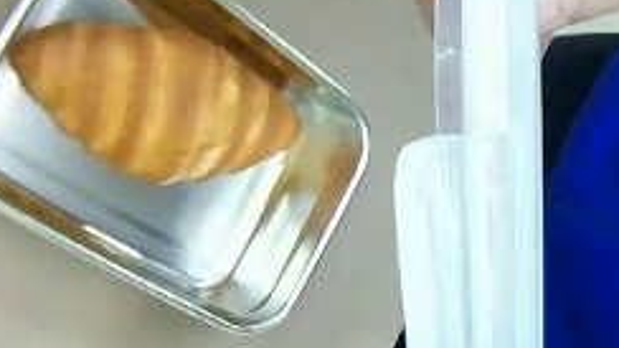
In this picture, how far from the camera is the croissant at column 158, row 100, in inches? Roughly 15in.
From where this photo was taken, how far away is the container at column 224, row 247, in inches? Roughly 18in.
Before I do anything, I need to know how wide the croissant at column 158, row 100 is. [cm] Roughly 7cm.
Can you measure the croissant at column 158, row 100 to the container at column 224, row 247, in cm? Roughly 10cm.
